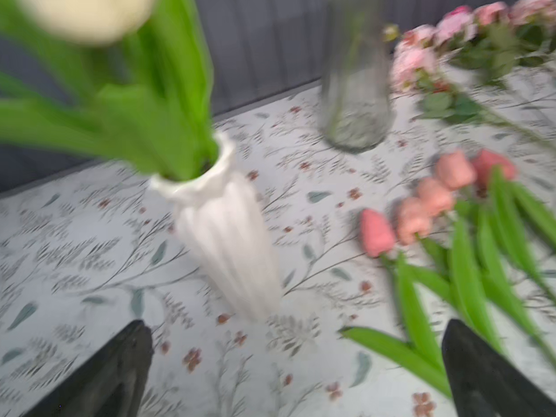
Give me the direct distance from the salmon-pink tulip at (378, 234) to the ribbed white vase at (220, 227).
[A] 1.6 inches
[B] 6.9 inches
[C] 4.2 inches
[D] 2.6 inches
-> [B] 6.9 inches
Is the salmon-pink tulip at (378, 234) small enough across to fit a 2 inches opening?
[A] No
[B] Yes
-> [B] Yes
Which is further off, the salmon-pink tulip at (378, 234) or the ribbed white vase?
[A] the ribbed white vase
[B] the salmon-pink tulip
-> [B] the salmon-pink tulip
